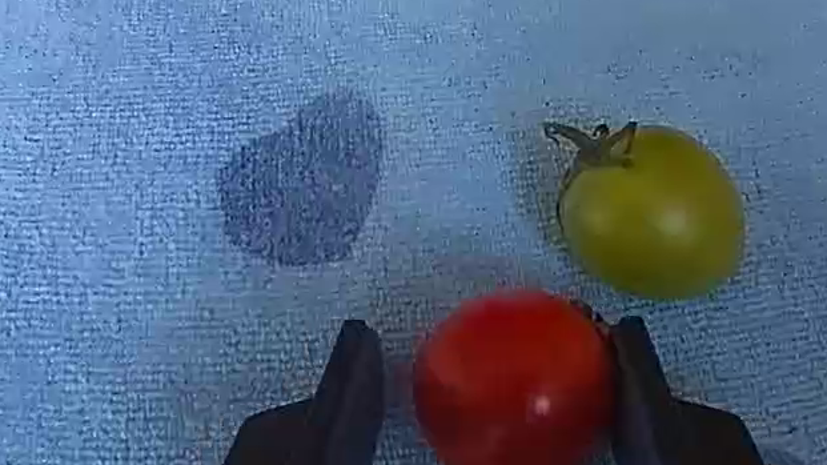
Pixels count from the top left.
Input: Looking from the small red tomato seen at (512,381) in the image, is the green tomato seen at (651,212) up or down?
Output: up
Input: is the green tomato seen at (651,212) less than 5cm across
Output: yes
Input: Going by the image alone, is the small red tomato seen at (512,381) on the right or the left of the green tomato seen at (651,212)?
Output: left
